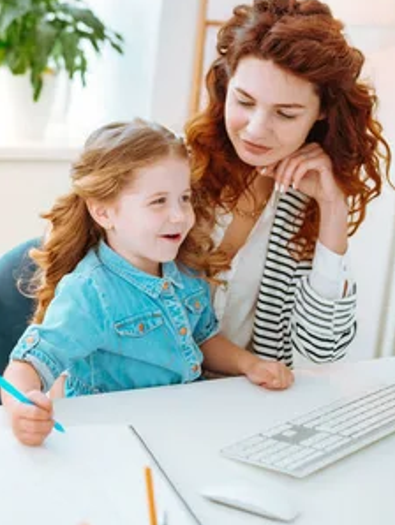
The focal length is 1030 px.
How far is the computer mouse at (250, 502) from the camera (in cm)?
110.0
